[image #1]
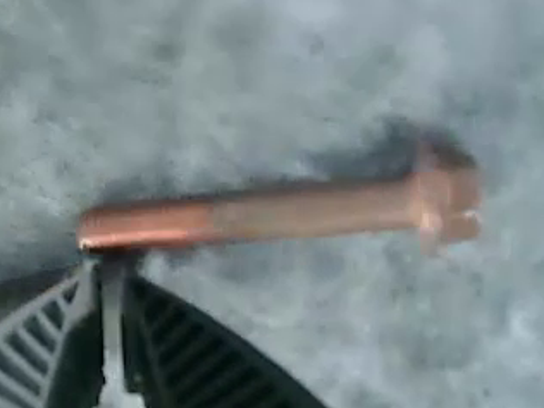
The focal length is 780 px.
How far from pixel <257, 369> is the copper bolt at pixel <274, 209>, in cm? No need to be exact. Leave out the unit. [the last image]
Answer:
4
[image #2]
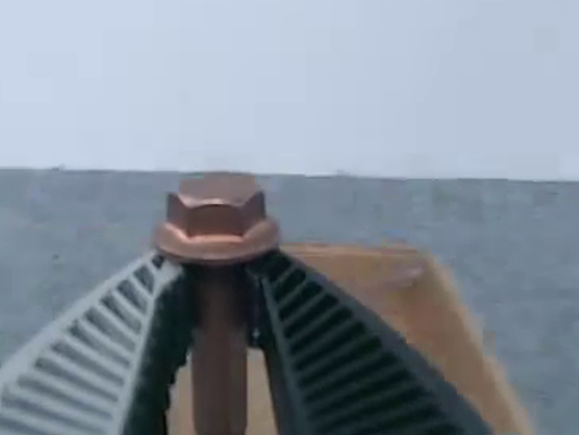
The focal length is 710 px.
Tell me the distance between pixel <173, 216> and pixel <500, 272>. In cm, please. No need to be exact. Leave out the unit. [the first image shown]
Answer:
6
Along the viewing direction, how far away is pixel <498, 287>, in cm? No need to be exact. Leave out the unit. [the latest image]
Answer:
45
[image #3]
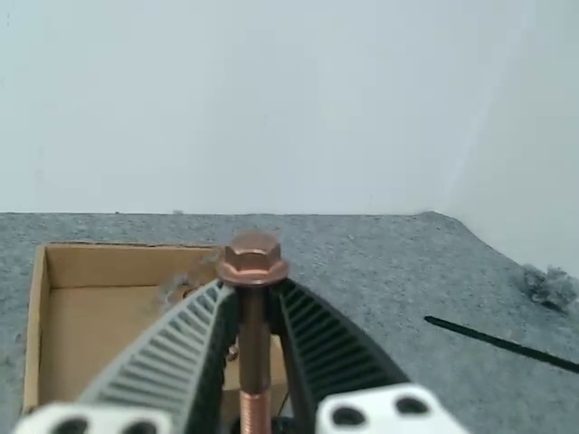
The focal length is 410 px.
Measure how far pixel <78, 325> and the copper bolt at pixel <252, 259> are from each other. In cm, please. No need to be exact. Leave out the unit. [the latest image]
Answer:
25
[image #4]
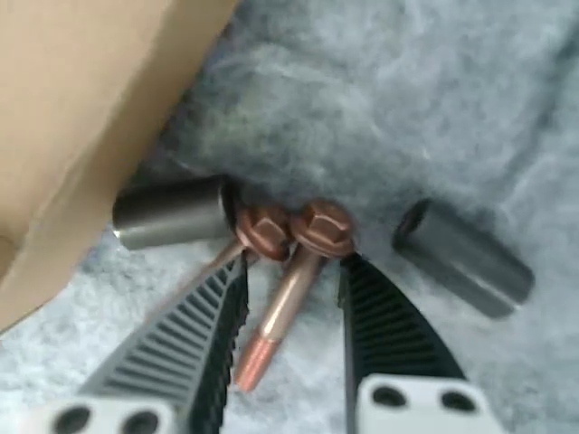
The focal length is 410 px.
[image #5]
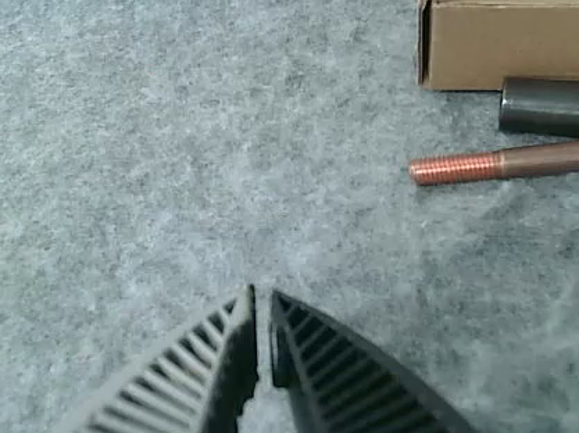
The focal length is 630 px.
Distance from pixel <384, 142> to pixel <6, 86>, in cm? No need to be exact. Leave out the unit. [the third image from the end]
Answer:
47
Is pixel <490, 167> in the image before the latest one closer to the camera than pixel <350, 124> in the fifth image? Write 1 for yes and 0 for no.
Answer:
1
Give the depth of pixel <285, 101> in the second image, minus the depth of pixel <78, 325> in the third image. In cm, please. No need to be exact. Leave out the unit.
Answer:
19
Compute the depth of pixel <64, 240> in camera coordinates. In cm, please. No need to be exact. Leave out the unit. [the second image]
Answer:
38
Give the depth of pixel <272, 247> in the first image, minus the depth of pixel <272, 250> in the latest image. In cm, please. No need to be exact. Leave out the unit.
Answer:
-5
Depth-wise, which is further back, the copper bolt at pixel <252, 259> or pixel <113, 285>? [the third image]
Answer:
pixel <113, 285>
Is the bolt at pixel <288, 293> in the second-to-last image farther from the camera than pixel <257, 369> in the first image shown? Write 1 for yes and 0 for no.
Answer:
1
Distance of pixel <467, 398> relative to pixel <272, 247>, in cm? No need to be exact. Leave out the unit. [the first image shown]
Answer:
5
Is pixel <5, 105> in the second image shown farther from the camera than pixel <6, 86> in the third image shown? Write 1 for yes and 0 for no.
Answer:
1
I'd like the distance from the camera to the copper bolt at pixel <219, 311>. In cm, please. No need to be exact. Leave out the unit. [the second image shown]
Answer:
12
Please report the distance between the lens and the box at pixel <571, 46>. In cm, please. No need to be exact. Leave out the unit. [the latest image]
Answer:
19
